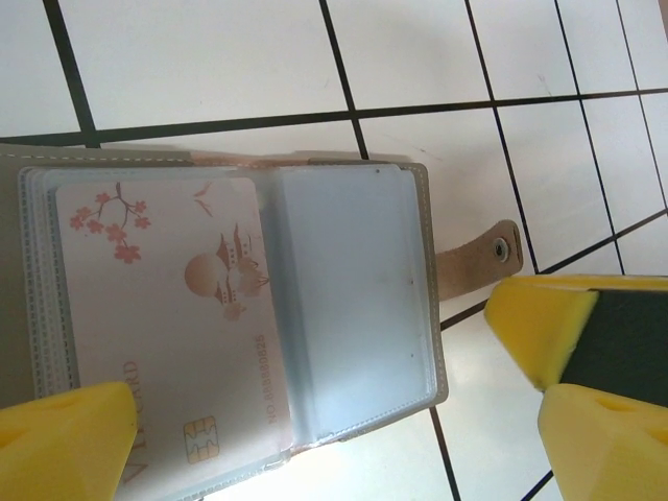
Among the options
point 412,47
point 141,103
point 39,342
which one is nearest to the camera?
point 39,342

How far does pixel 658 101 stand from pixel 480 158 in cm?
25.8

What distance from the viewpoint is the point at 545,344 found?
123mm

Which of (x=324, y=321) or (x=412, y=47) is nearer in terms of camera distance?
(x=324, y=321)

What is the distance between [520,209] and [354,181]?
0.393 ft

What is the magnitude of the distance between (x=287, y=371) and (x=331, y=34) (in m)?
0.136

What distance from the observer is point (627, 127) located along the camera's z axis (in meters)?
0.315

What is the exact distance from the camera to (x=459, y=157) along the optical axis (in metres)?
0.207

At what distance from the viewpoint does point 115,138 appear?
124mm

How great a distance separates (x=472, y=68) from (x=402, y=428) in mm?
185

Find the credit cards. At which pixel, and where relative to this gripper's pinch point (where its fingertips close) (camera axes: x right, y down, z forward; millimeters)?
[172,313], offset (-47, -17, 23)

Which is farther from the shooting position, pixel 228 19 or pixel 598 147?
pixel 598 147

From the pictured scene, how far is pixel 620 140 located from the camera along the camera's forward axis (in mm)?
306

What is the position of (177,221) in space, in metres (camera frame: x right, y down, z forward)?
(-0.045, -0.009, 0.121)

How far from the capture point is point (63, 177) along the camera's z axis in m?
0.112

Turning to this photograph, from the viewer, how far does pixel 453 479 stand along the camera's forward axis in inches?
7.09

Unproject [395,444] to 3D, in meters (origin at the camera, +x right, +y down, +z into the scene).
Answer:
(0.025, 0.077, 0.166)

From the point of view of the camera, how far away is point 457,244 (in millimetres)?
198
